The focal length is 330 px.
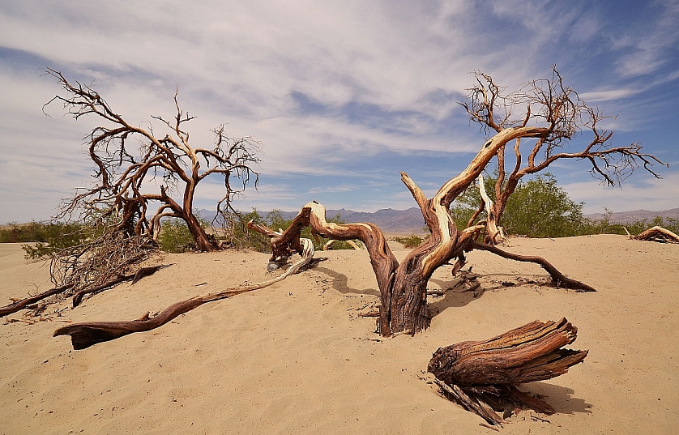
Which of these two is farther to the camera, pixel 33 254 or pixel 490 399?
pixel 33 254

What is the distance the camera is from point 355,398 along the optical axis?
8.37 ft

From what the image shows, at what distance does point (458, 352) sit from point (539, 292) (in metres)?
2.95

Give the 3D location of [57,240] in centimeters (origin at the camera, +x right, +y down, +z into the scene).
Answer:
(-899, 76, 1062)

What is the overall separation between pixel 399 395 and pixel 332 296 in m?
2.86

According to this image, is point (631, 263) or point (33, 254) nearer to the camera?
point (631, 263)

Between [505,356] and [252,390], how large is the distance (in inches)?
77.5

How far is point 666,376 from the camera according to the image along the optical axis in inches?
105

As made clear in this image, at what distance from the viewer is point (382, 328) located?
3.88 meters

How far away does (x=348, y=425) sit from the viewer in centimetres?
224

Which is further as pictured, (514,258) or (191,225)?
(191,225)

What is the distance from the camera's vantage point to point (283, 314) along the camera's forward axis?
15.3 ft

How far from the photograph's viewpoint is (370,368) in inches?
118

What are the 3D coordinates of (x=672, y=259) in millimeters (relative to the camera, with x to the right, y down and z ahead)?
(5770, 736, 5720)

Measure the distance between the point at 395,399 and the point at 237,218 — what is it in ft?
31.6

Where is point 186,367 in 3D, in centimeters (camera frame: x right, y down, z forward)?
(-146, 144, 318)

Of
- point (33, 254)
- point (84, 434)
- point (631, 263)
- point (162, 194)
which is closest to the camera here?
point (84, 434)

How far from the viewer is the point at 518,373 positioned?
7.37 ft

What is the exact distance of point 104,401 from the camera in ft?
8.73

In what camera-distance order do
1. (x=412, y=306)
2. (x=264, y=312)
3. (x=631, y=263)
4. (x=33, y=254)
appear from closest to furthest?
(x=412, y=306), (x=264, y=312), (x=631, y=263), (x=33, y=254)

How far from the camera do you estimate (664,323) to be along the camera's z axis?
11.6 feet

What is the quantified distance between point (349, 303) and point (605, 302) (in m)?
3.37

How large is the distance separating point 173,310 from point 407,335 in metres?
3.19
